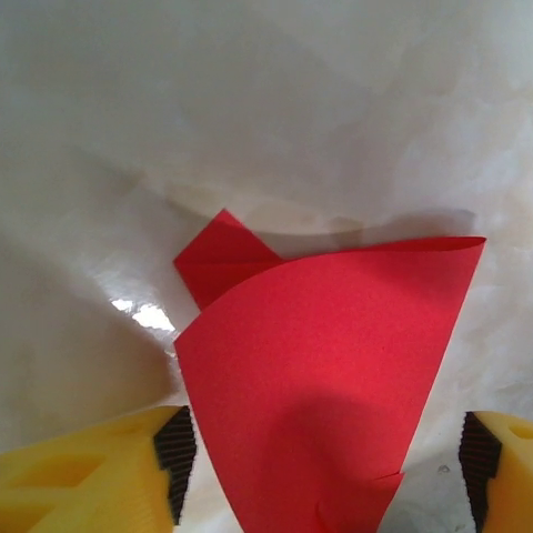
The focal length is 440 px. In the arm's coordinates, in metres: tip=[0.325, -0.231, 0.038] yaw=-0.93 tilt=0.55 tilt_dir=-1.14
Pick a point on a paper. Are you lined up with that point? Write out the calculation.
Paper: pixel (321, 366)
Where the gripper would land: (291, 377)
Error right in the image ≈ 0.008 m
Error up in the image ≈ -0.001 m
Image right, in the arm's axes = (cos(yaw), sin(yaw)) = (cos(-0.93), sin(-0.93)) = (0.598, -0.802)
Image up, in the arm's axes = (-sin(yaw), cos(yaw)) = (0.802, 0.598)
Move = error right × image right + error up × image up = 0.008 × (0.598, -0.802) + (-0.001) × (0.802, 0.598) = (0.004, -0.007) m
Goal = tip + move = (0.325, -0.231) + (0.004, -0.007) = (0.329, -0.238) m
Distance to move = √(0.004² + (-0.007)²) = 0.008 m
Lined up (within 0.02 m)? 0.008 < 0.02, so yes
